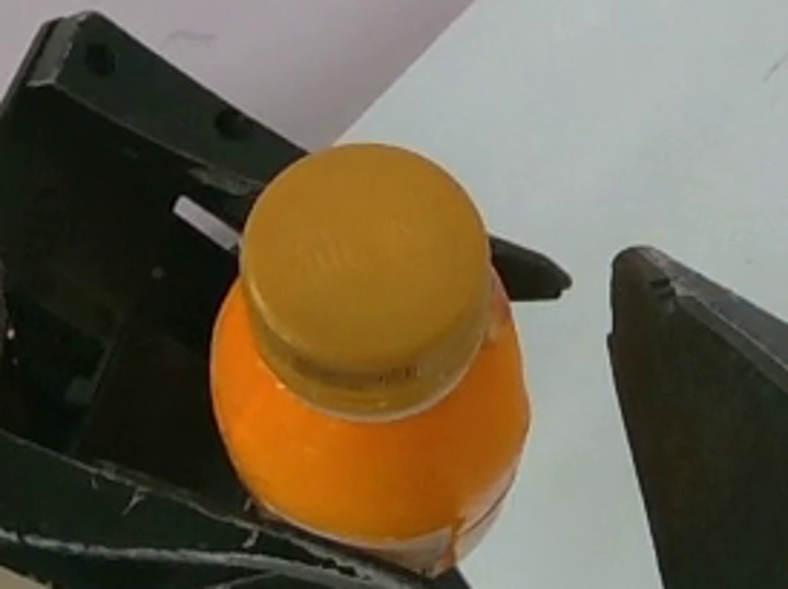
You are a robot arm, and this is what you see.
If a gradient fades the image to black at its bottom edge, which of the cap at column 366, row 251 or the squat orange bottle at column 366, row 357 would be dimmed more?
a) the squat orange bottle
b) the cap
a
If y counts upward from the bottom of the image, does min(y of the squat orange bottle at column 366, row 357, y of the cap at column 366, row 251) equal the y of the squat orange bottle at column 366, row 357?
a) no
b) yes
b
